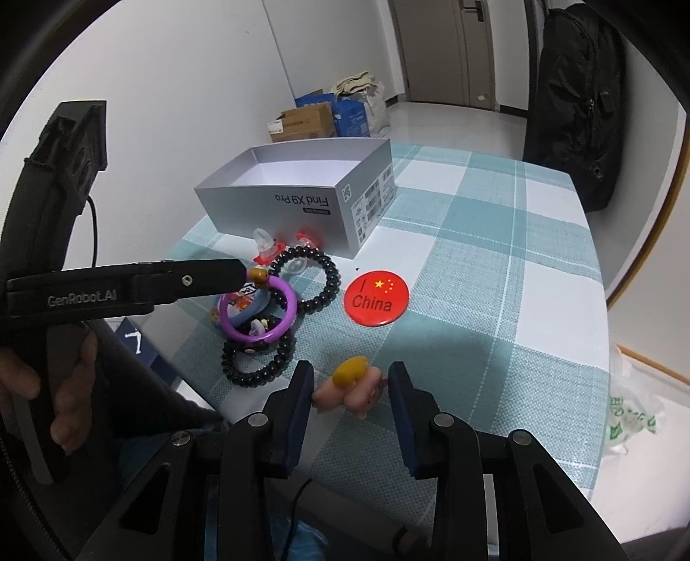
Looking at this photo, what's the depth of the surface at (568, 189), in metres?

0.212

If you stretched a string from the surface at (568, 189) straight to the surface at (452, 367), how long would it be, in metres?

0.268

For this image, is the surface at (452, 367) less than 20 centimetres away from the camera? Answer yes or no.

yes

